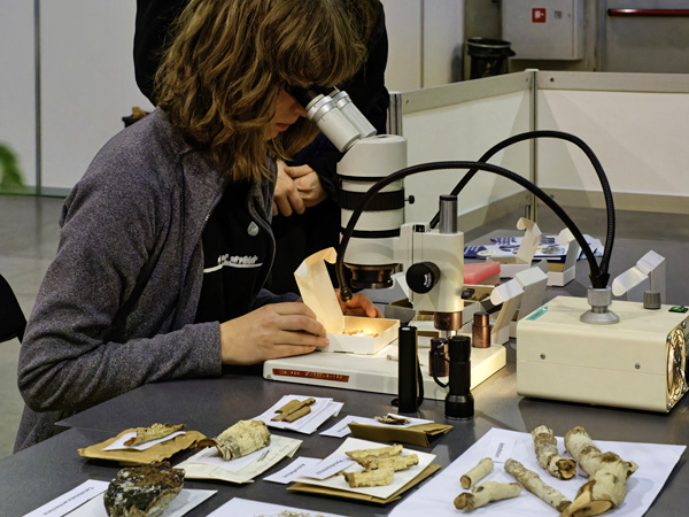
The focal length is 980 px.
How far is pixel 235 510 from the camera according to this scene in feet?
3.51

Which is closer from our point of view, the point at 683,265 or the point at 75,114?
the point at 683,265

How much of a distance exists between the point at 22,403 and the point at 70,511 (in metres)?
3.00

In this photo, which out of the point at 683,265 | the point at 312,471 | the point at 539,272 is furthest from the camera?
the point at 683,265

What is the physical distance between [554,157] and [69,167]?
149 inches

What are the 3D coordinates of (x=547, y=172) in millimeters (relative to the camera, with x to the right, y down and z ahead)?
(834, -352, 4039)

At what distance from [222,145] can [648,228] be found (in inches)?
90.8

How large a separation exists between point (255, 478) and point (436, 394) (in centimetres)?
37

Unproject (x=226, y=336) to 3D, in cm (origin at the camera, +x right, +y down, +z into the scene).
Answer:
(-18, 12, 154)

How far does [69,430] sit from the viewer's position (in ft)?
4.40

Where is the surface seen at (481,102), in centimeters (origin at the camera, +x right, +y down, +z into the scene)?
(51, -58, 365)

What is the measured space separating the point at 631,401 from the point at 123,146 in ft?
2.78

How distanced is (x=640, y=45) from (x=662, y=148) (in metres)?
3.74

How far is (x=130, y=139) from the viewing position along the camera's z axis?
1543 mm

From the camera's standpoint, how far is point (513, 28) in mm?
7328

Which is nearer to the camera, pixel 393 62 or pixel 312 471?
pixel 312 471

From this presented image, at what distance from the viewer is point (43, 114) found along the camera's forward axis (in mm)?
6617

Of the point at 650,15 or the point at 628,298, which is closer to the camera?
the point at 628,298

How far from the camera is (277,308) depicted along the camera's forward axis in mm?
1568

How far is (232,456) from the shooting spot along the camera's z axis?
3.92 ft

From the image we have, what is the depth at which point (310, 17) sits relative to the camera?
151 cm

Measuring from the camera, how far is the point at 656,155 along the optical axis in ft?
12.9

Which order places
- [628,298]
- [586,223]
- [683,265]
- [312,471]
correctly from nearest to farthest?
[312,471]
[628,298]
[683,265]
[586,223]
